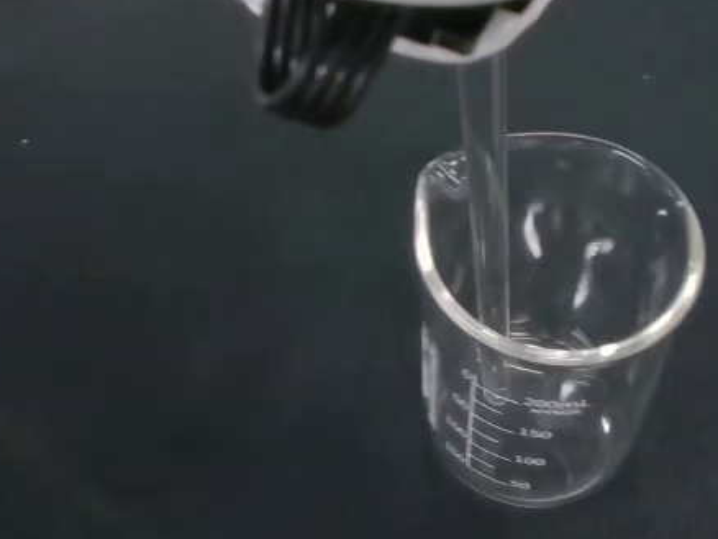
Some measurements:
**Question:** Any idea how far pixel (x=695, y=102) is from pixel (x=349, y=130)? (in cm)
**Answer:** Approximately 13.5 centimetres.

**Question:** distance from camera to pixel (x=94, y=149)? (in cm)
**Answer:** Close to 40.3 centimetres.

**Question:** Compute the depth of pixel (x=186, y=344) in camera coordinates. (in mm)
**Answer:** About 348 millimetres.

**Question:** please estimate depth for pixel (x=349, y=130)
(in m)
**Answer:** Pixel (x=349, y=130) sits about 0.400 metres away.

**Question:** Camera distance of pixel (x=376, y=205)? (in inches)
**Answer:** I'd estimate 14.9 inches.

